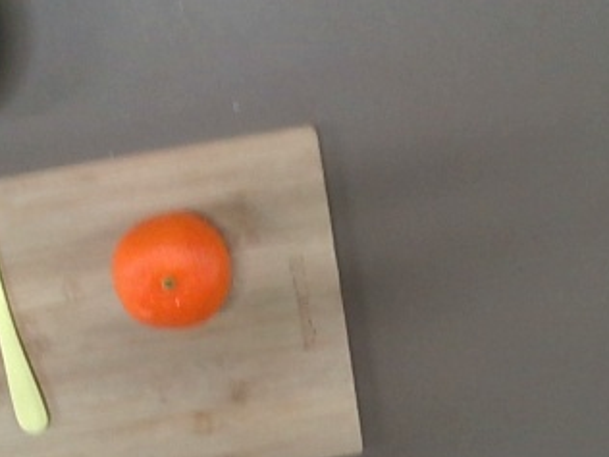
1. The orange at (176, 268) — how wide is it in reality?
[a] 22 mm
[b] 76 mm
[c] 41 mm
[b]
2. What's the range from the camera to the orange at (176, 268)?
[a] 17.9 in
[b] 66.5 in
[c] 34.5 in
[a]
